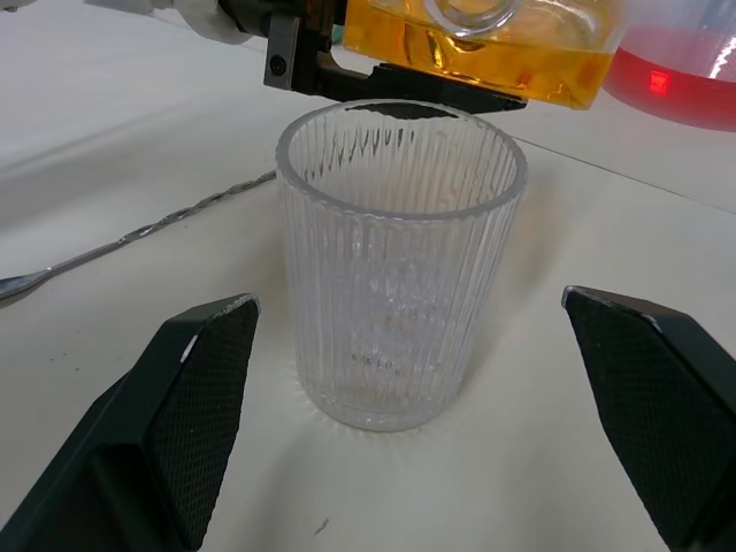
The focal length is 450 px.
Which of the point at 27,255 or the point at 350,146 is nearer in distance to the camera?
the point at 350,146

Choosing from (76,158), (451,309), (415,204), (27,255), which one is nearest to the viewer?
(451,309)

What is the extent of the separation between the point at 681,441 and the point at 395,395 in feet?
0.29

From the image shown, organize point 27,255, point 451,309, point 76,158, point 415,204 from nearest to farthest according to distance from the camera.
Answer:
point 451,309 < point 415,204 < point 27,255 < point 76,158

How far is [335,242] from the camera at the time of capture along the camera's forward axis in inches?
4.40

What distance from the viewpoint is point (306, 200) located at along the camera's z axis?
4.32 inches

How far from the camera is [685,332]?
0.07m

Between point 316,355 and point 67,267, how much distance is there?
143 millimetres

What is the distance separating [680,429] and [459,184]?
3.81 inches

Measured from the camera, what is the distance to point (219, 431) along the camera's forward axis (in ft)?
0.26

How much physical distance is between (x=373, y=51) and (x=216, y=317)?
0.12 meters

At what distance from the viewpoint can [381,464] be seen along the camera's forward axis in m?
0.15

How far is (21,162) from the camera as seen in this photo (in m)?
0.28

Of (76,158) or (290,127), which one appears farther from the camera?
(76,158)

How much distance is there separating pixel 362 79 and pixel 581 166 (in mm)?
212

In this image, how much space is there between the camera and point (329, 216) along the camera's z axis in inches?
4.22

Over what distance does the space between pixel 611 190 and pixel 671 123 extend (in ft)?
0.55

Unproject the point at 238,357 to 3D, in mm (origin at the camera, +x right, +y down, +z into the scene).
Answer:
(-26, 17, 91)

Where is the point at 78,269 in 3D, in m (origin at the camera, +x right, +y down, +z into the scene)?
(-0.136, -0.001, 0.211)

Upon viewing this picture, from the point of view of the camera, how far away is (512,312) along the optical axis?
8.06 inches

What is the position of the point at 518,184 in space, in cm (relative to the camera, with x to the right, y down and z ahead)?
(3.8, -2.2, 11.5)

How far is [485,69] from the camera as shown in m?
0.15
